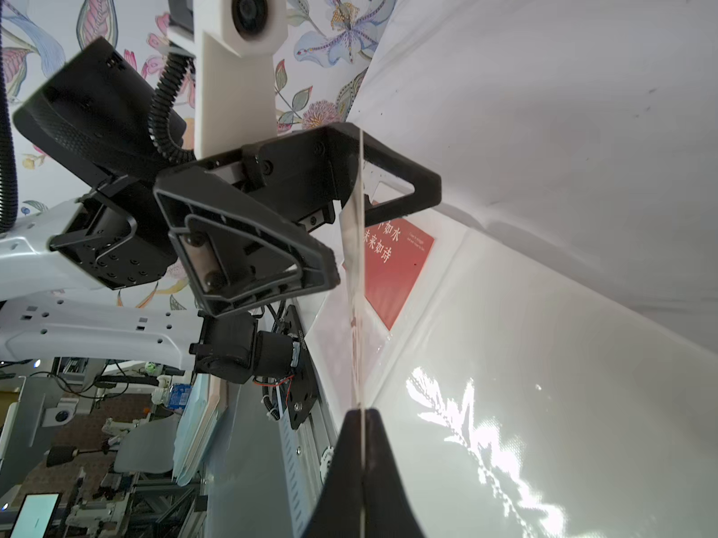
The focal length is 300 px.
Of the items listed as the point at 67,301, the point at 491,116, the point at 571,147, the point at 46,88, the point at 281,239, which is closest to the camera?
the point at 281,239

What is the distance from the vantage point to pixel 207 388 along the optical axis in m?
0.709

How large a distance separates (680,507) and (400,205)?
0.167 m

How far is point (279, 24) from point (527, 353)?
0.211 meters

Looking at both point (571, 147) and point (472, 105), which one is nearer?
point (571, 147)

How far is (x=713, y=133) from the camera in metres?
0.142

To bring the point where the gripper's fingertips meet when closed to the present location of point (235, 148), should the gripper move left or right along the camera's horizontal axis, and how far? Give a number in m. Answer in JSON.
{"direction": "left", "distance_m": 0.065}

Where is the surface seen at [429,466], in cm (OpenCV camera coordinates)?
(5.1, 13.2, 22.0)

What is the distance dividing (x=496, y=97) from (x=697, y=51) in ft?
0.425

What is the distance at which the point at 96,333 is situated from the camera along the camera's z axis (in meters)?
0.341

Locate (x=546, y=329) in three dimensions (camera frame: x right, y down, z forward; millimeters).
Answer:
(111, 33, 178)

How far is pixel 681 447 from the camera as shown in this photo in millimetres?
126

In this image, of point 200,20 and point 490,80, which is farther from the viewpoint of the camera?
point 490,80

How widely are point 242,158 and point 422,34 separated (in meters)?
0.397

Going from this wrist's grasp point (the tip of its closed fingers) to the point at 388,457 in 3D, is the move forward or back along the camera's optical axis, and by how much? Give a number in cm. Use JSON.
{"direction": "back", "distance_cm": 2.3}

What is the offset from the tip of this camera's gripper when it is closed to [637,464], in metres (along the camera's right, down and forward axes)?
(0.122, 0.033, 0.038)

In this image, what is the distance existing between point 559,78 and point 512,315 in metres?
0.169

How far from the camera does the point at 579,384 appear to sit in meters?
0.159

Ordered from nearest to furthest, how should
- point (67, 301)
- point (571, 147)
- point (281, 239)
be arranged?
point (281, 239), point (571, 147), point (67, 301)

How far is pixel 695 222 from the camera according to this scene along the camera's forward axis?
140 mm

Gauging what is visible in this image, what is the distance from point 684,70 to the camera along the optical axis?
0.157 m

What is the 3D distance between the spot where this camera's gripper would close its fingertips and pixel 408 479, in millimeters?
175

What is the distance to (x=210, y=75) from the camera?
0.132 meters

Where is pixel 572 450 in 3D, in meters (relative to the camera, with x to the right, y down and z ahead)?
(0.108, 0.086, 0.155)

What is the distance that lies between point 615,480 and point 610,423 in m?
0.022

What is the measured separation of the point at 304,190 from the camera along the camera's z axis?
178mm

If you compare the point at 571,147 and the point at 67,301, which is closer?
the point at 571,147
